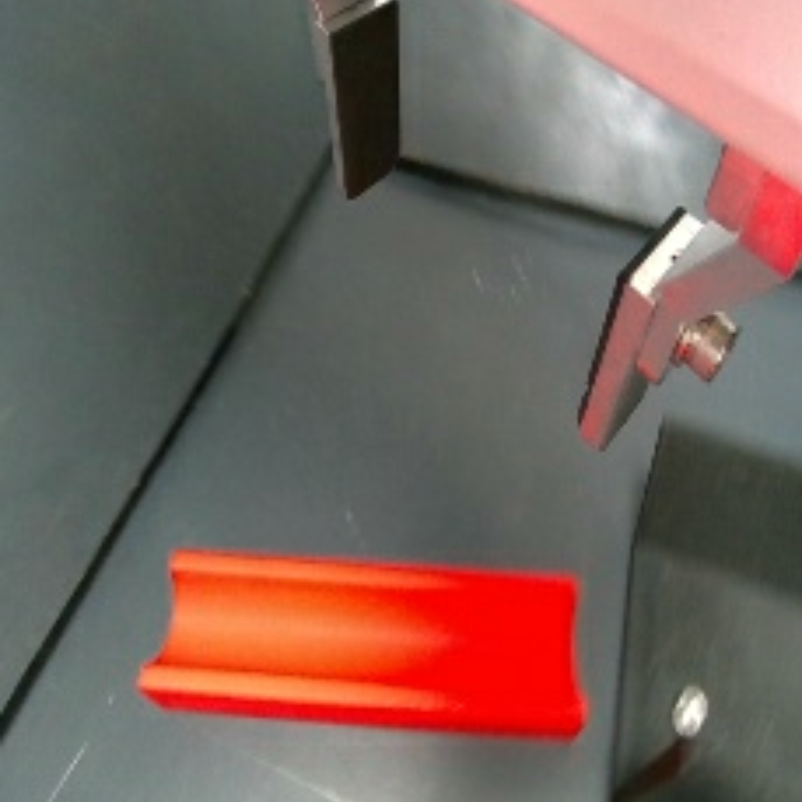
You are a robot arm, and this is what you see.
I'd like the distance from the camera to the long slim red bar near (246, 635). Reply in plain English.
In this image, the depth of the long slim red bar near (246, 635) is roughly 20 centimeters.
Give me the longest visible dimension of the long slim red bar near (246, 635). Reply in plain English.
The real-world length of the long slim red bar near (246, 635) comes to approximately 15 centimeters.
